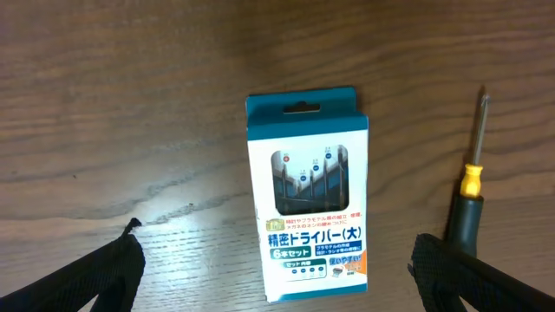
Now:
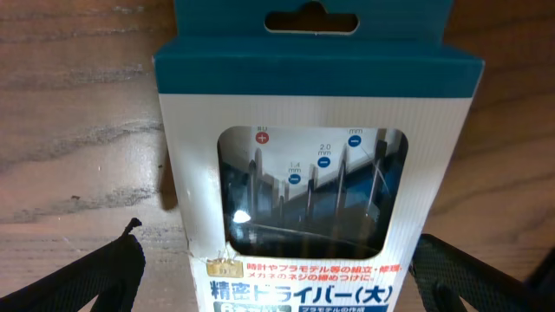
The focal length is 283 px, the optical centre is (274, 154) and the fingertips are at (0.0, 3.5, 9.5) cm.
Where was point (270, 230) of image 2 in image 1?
[295, 202]
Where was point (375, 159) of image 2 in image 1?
[339, 163]
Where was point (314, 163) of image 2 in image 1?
[311, 169]
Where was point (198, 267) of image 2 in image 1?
[261, 226]
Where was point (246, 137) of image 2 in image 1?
[279, 159]
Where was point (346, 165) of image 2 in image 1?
[326, 168]
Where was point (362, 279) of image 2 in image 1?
[343, 223]
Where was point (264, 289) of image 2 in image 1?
[296, 235]
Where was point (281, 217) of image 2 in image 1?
[299, 197]
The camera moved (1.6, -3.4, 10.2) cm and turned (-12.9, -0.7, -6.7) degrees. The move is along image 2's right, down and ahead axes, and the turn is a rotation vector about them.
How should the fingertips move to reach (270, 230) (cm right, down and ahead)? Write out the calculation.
Same point in image 1: (295, 202)
Lens distortion: small
Without the rotation = (295, 202) rotated by (12.9, 0.7, 6.7) degrees = (296, 140)
Parallax in y = 140 - 230 = -90 px
Pixels from centre = 140 - 154 = -14 px
Depth = (focal length * move down - pixels from centre * move ahead) / parallax = (283 * (-3.4) - (-14) * 10.2) / (-90) = (-962.2 - (-142.8)) / (-90) = -819.4 / (-90) = 9.1 cm
Right of the camera = (x - centre x) * depth / focal length = (270 - 274) * 9.1 / 283 = -0.1 cm
Down from the camera = (y - centre y) * depth / focal length = (230 - 154) * 9.1 / 283 = 2.4 cm
Offset = (right, down, depth) - fingertips = (-0.1, 2.4, 9.1) - (0.0, 3.5, 9.5) = (-0.1, -1.1, -0.4) cm
Would closing now pinch that exact spot? maybe
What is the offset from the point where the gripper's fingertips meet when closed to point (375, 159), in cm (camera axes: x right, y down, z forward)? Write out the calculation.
Same point in image 1: (339, 163)
Lens distortion: small
Without the rotation = (339, 163) rotated by (12.9, 0.7, 6.7) degrees = (346, 107)
Parallax in y = 107 - 159 = -52 px
Pixels from centre = 107 - 154 = -47 px
Depth = (focal length * move down - pixels from centre * move ahead) / parallax = (283 * (-3.4) - (-47) * 10.2) / (-52) = (-962.2 - (-479.4)) / (-52) = -482.8 / (-52) = 9.3 cm
Right of the camera = (x - centre x) * depth / focal length = (375 - 274) * 9.3 / 283 = 3.3 cm
Down from the camera = (y - centre y) * depth / focal length = (159 - 154) * 9.3 / 283 = 0.2 cm
Offset = (right, down, depth) - fingertips = (3.3, 0.2, 9.3) - (0.0, 3.5, 9.5) = (3.3, -3.3, -0.2) cm
Would closing now pinch that exact spot? no
